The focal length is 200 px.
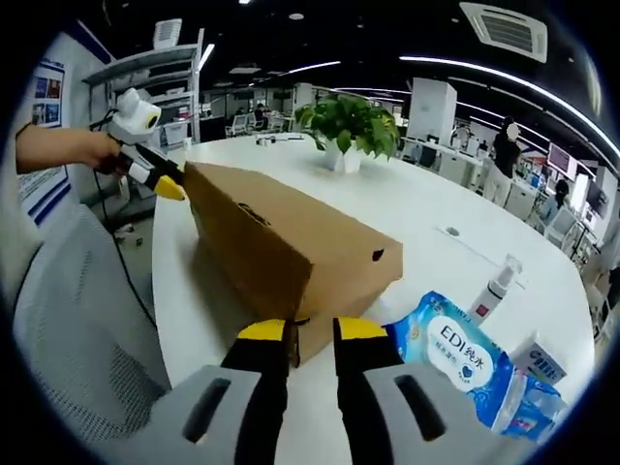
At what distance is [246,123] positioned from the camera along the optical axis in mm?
4628

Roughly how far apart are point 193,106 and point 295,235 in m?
2.274

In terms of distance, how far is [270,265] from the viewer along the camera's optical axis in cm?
12.3

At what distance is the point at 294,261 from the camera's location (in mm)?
107

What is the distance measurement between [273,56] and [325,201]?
5.722 m

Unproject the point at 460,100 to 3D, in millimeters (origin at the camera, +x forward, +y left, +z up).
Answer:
(3832, -4352, 3743)

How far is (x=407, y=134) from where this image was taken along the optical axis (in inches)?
180.49

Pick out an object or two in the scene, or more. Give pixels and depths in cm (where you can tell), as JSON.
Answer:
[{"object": "blue wipes pack", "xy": [450, 354], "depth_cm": 14.2}, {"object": "spray bottle", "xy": [494, 290]}]

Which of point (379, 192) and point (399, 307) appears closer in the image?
point (399, 307)

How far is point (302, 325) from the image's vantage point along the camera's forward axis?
120 millimetres

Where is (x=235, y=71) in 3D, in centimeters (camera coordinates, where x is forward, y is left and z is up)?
(439.3, 221.7, 465.5)

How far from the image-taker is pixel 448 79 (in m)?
3.191

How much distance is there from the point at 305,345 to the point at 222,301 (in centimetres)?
14.3

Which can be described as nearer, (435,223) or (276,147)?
(435,223)

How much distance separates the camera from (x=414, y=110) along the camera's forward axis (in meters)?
4.202

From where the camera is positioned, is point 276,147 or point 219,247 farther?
point 276,147

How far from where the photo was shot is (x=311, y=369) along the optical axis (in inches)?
6.76

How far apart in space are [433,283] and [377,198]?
12.40 inches
